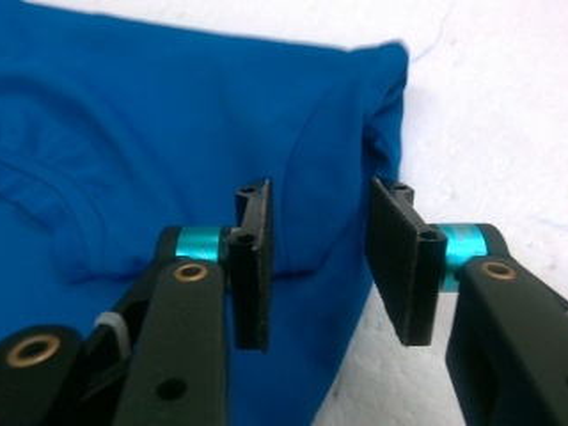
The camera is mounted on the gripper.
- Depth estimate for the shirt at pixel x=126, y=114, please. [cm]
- About 18.2 cm
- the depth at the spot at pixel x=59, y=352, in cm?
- About 5.4 cm
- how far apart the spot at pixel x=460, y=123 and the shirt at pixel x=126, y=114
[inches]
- About 5.9 in
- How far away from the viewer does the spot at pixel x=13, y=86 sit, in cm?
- About 20.5 cm
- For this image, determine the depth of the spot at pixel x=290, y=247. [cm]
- About 12.9 cm
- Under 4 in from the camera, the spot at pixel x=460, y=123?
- No
